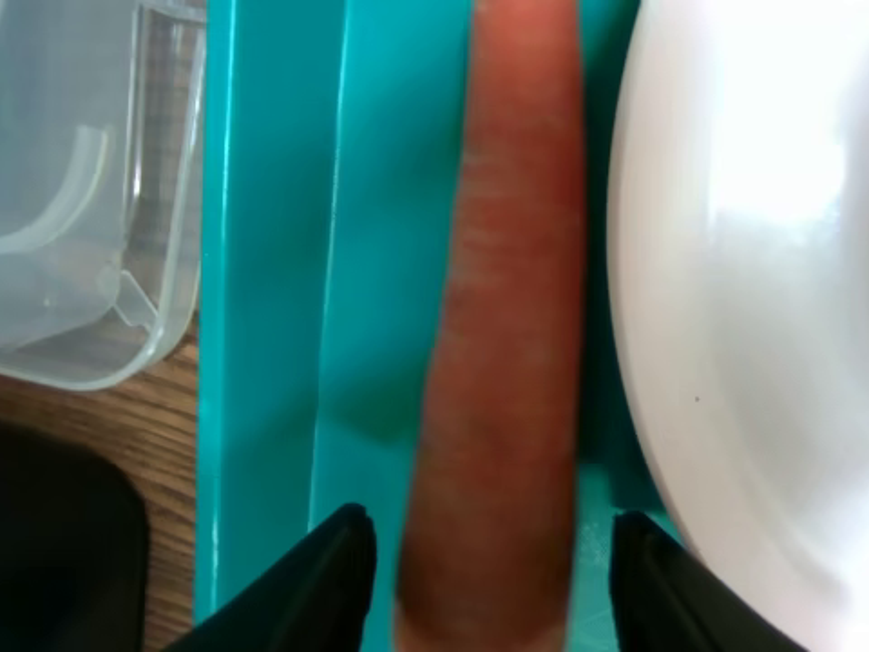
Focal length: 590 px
Prompt: Along the approach direction, how far must the gripper still advance to reach the teal tray near [334, 71] in cm?
Response: 4.0

Prompt: Tell me whether the teal tray near [334, 71] sits left of the fingers.
Response: yep

Prompt: What vertical jog, in the gripper's frame, puts the fingertips in line with the teal tray near [334, 71] in cm? Use signs: + is up.
Response: 6.7

